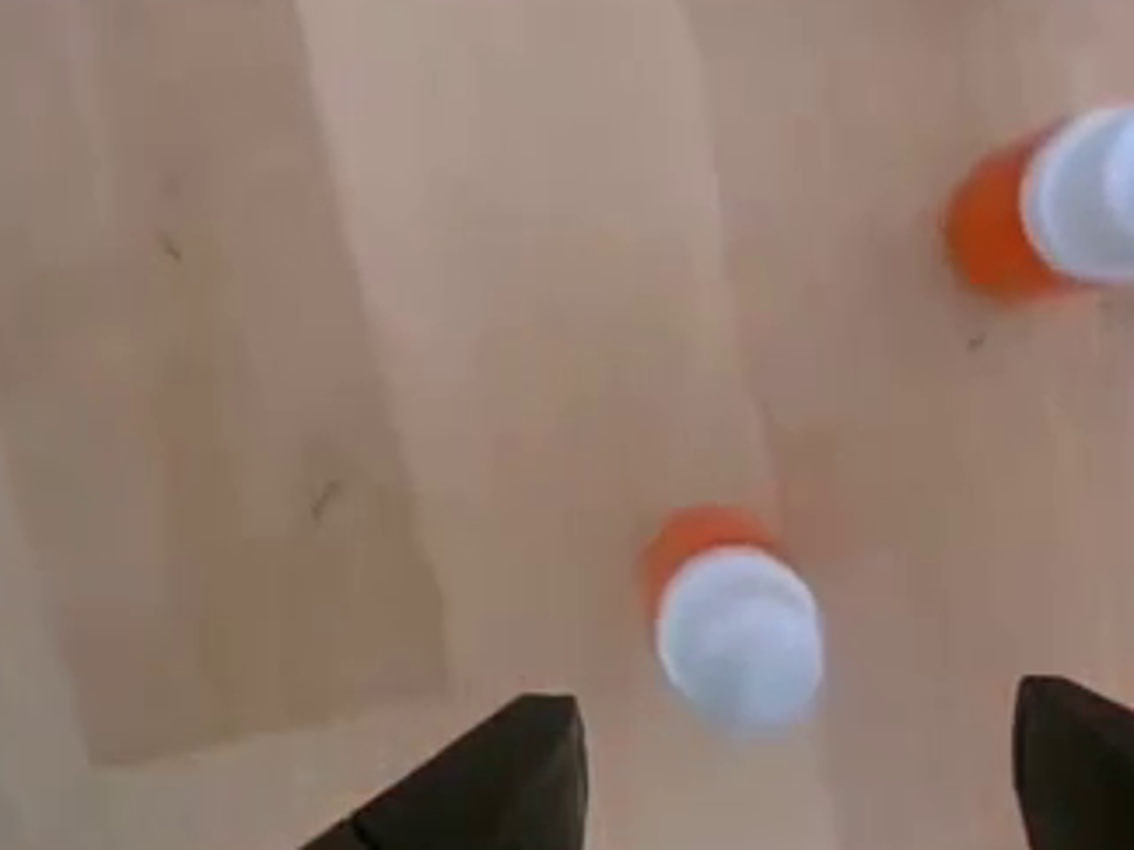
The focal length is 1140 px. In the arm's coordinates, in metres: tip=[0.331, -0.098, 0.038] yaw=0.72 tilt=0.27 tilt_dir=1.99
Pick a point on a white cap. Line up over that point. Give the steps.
White cap: at (740, 620)
Where the gripper would land: (805, 719)
Offset right in the picture ≈ -0.006 m
Offset up in the picture ≈ 0.010 m
Picture right, in the arm's axes = (cos(yaw), sin(yaw)) = (cos(0.72), sin(0.72)) = (0.752, 0.659)
Picture up, in the arm's axes = (-sin(yaw), cos(yaw)) = (-0.659, 0.752)
Move = offset right × picture right + offset up × picture up = -0.006 × (0.752, 0.659) + 0.010 × (-0.659, 0.752) = (-0.011, 0.004) m
Goal = tip + move = (0.331, -0.098) + (-0.011, 0.004) = (0.320, -0.094) m
Distance to move = √((-0.011)² + 0.004²) = 0.012 m
Lined up before moving (within 0.02 m)? 0.012 < 0.02, so yes
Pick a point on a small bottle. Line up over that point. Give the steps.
Small bottle: at (1097, 204)
Where the gripper would land: (805, 719)
Offset right in the picture ≈ 0.028 m
Offset up in the picture ≈ 0.050 m
Picture right, in the arm's axes = (cos(yaw), sin(yaw)) = (cos(0.72), sin(0.72)) = (0.752, 0.659)
Picture up, in the arm's axes = (-sin(yaw), cos(yaw)) = (-0.659, 0.752)
Move = offset right × picture right + offset up × picture up = 0.028 × (0.752, 0.659) + 0.050 × (-0.659, 0.752) = (-0.012, 0.056) m
Goal = tip + move = (0.331, -0.098) + (-0.012, 0.056) = (0.319, -0.042) m
Distance to move = √((-0.012)² + 0.056²) = 0.057 m
Lined up before moving (within 0.02 m)? 0.057 ≥ 0.02, so no
